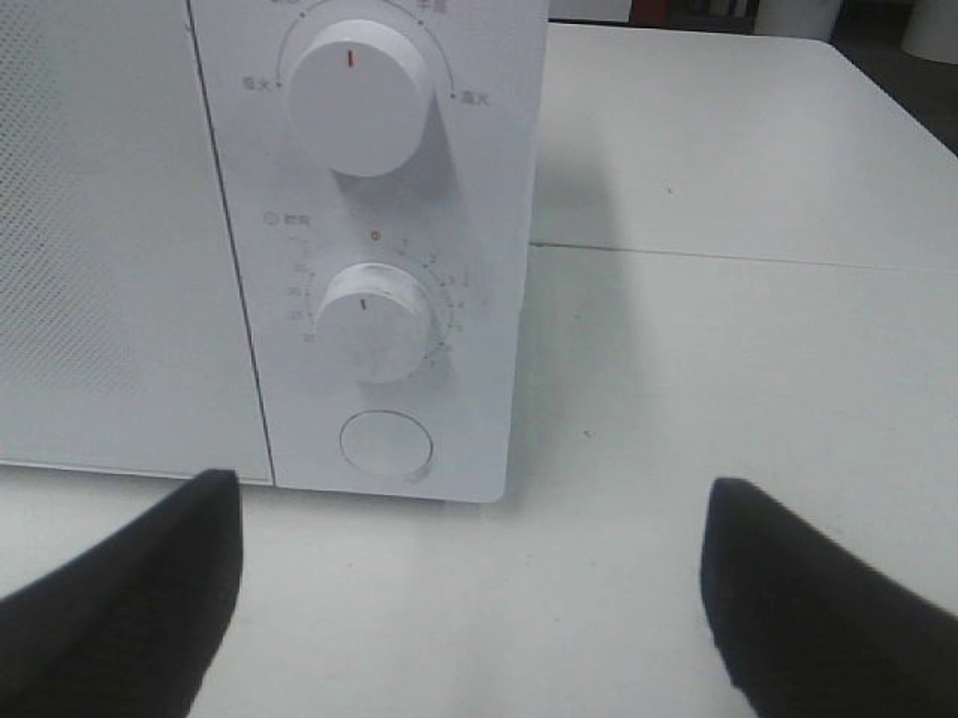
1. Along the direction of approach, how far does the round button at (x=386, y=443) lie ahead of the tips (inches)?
5.9 in
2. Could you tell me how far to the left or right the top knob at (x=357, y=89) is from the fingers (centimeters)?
2.9 cm to the left
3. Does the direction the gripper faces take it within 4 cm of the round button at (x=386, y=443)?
nope
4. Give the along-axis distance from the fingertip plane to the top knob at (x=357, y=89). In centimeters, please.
10.2 cm
